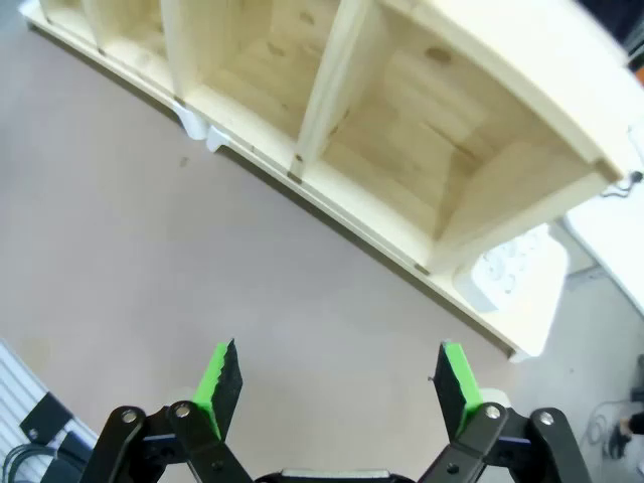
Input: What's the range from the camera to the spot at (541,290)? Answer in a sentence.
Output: The range from the camera to the spot at (541,290) is 48.2 cm.
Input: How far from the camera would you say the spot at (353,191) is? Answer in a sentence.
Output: Along the camera's viewing axis, the spot at (353,191) is 43.4 cm out.
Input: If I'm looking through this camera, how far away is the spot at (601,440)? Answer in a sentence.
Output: The camera sees the spot at (601,440) at a depth of 150.0 cm.
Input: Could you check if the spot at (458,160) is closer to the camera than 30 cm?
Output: No.
